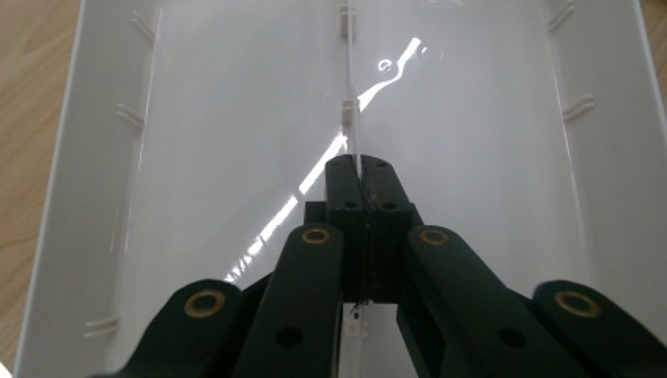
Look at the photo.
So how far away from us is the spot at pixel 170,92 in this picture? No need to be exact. That's 158 mm.
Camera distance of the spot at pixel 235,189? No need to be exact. The spot at pixel 235,189 sits about 150 mm away.
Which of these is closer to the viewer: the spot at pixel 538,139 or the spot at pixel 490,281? Looks like the spot at pixel 490,281.
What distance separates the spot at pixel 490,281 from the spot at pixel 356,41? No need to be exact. It's about 128 mm.
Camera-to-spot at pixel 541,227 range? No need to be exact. 144 mm from the camera.
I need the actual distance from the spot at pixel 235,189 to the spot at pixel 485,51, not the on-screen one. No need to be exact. Around 129 mm.
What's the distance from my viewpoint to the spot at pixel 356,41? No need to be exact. Roughly 158 mm from the viewpoint.
